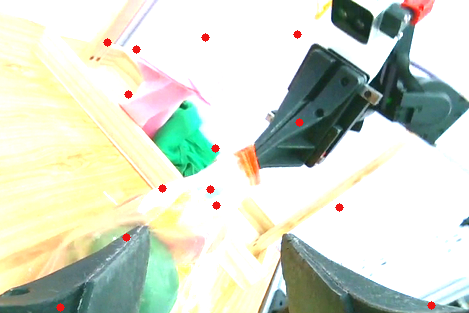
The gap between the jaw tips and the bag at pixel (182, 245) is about 11.0 centimeters.
